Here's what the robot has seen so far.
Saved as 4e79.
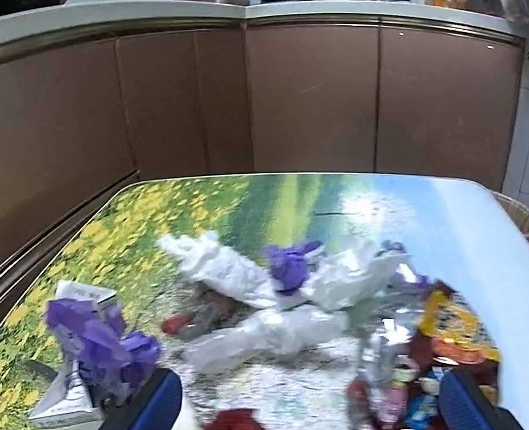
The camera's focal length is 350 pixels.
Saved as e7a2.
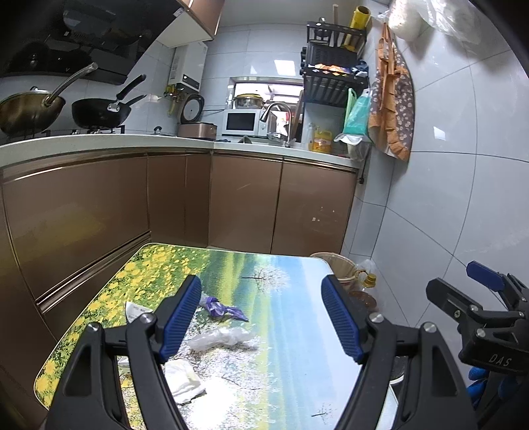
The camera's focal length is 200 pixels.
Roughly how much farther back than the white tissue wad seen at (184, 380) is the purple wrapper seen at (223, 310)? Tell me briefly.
Something like 14.6 centimeters.
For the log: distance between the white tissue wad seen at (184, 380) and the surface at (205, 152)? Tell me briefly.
It comes to 114.6 centimeters.
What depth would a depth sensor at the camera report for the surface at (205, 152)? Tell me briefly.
112.8 centimeters.
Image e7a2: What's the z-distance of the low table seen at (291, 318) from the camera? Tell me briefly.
About 37.5 centimeters from the camera.
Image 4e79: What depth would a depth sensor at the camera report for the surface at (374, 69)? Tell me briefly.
101.1 centimeters.
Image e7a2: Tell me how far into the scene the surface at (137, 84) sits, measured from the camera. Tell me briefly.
Approximately 49.7 centimeters.
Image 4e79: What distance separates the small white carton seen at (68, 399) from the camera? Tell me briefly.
I'd say 17.3 centimeters.
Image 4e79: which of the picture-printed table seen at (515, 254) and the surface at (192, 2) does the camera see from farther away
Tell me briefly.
The surface at (192, 2) lies farther out.
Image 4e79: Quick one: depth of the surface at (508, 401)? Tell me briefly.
16.7 centimeters, roughly.
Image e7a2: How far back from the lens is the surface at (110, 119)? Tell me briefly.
Roughly 60.4 centimeters from the viewpoint.
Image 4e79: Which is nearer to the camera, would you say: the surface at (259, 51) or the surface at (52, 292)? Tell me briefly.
The surface at (52, 292).
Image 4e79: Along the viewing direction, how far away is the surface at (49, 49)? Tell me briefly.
About 47.7 centimeters from the camera.
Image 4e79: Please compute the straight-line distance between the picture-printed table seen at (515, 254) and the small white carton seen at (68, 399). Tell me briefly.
roughly 42.7 centimeters
